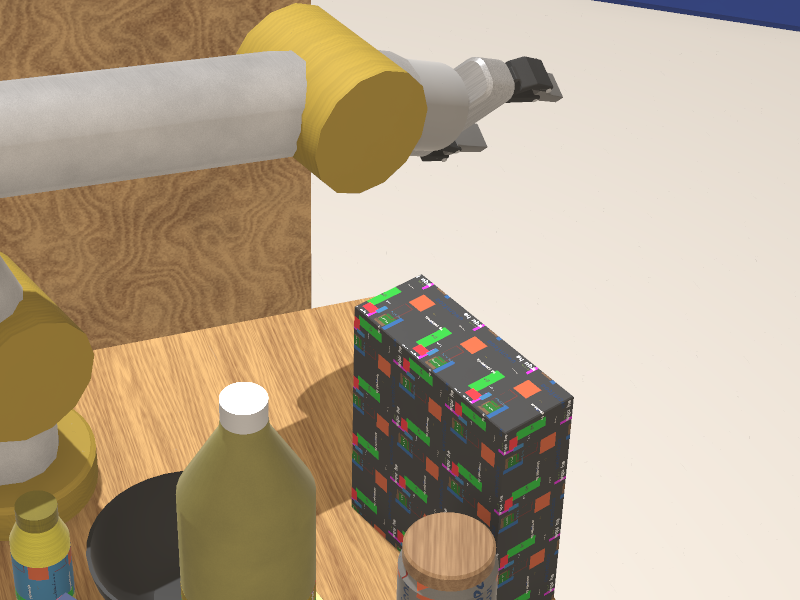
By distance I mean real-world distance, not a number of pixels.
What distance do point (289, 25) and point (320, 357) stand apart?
1.052ft

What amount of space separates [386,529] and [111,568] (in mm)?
209

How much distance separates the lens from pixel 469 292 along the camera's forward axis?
9.723 feet

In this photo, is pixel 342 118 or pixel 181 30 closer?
pixel 342 118

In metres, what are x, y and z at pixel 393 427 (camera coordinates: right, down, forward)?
(-0.005, 0.092, 1.617)

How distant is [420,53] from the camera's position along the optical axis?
3.400 metres

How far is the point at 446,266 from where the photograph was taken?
3005 mm

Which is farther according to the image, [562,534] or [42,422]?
[562,534]

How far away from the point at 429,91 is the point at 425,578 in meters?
0.413

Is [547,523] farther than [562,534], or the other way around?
[562,534]

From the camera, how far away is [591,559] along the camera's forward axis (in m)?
2.595

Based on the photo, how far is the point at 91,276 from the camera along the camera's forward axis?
7.193 feet

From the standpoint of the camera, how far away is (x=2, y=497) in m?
1.672

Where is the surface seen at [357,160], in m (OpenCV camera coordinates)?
(-0.031, -0.103, 1.647)

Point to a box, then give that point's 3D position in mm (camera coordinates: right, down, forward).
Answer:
(457, 432), at (40, 92, 1545)

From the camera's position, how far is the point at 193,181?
216.0 centimetres

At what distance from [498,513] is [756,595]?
42.75 inches

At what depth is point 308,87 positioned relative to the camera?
63.74 inches
